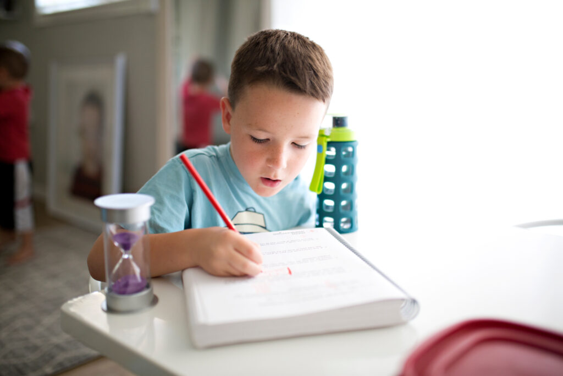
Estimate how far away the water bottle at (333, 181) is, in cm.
87.4
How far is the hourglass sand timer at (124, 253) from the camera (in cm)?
54.8
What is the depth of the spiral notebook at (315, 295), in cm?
51.7
